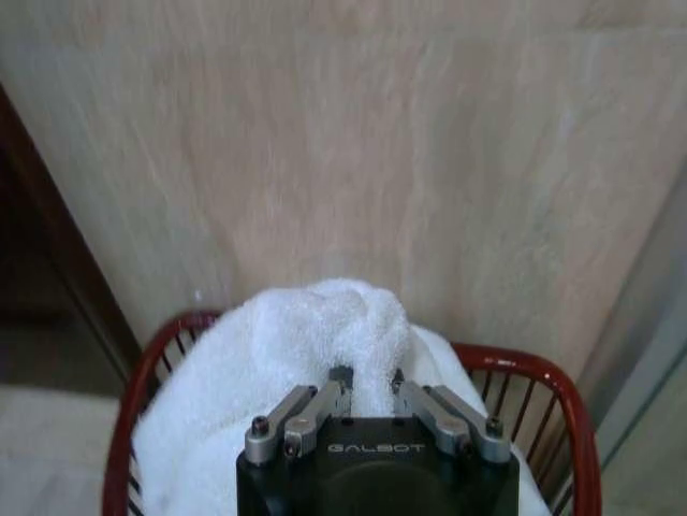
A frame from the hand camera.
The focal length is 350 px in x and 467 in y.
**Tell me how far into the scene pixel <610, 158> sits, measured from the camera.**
21.2 centimetres

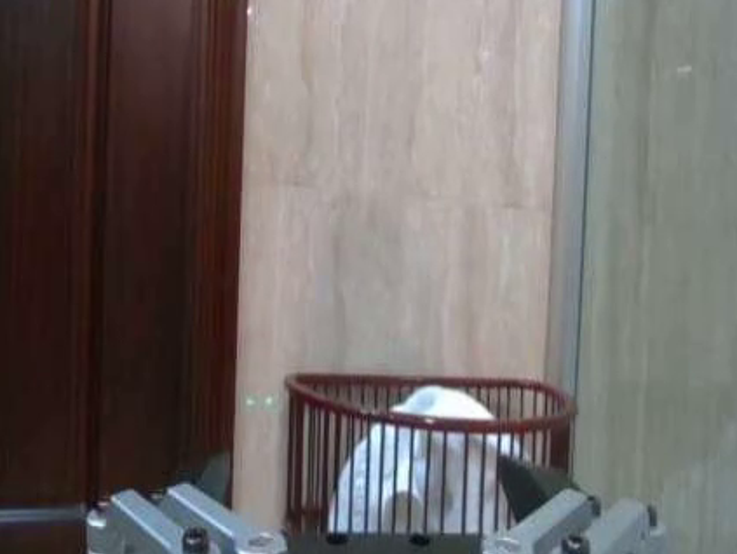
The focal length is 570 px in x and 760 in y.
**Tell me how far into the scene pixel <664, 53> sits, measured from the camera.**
75.7 centimetres

